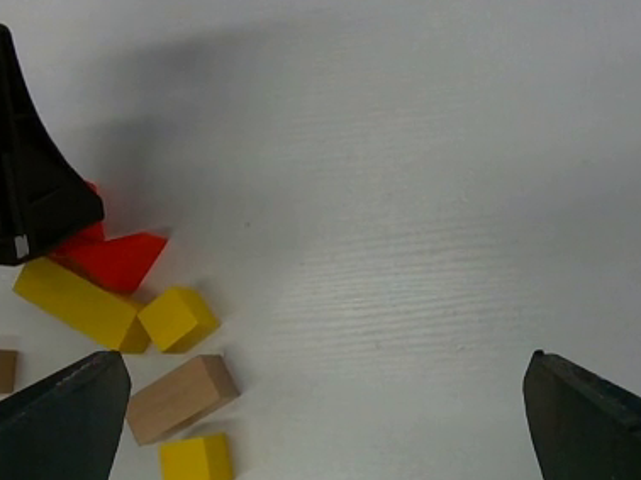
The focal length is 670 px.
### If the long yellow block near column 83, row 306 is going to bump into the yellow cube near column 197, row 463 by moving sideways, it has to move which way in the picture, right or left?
right

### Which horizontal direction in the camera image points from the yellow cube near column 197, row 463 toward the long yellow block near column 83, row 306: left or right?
left

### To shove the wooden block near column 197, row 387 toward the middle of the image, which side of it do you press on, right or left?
left

